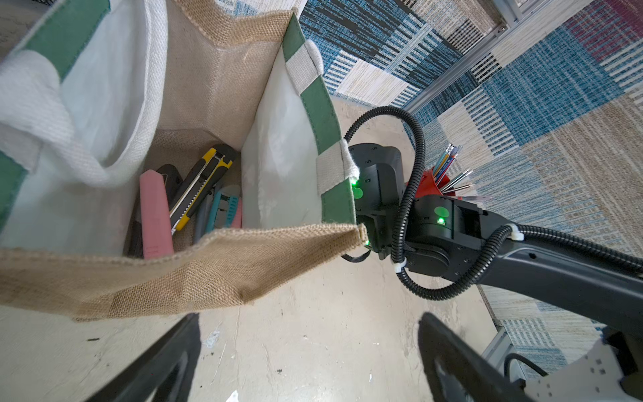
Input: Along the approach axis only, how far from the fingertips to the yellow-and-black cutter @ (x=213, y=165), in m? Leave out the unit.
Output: 0.256
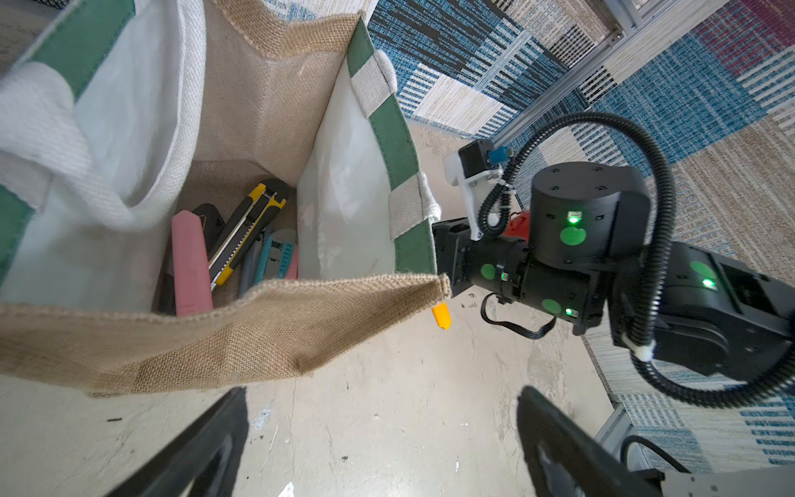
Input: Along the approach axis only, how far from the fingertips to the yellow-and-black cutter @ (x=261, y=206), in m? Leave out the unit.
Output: 0.258
